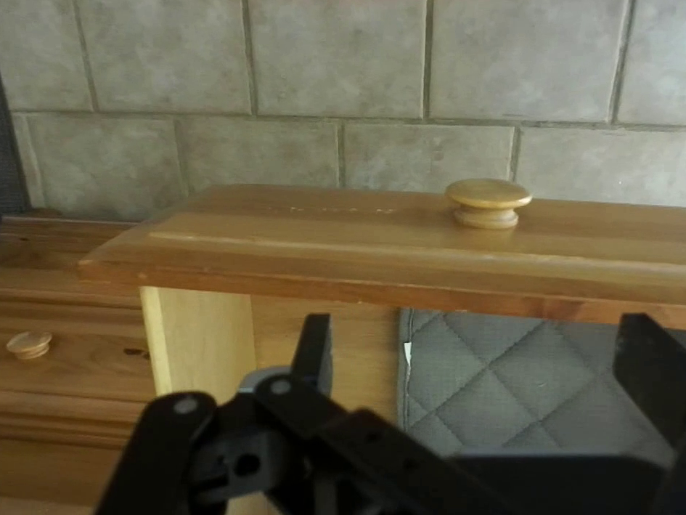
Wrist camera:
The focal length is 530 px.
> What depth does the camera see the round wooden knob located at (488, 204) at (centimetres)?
26.1 cm
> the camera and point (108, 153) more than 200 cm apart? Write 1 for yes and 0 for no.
0
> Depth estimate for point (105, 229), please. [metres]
1.032 m
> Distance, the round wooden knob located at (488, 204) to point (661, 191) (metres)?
0.764 m
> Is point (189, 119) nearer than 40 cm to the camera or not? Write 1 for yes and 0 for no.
0
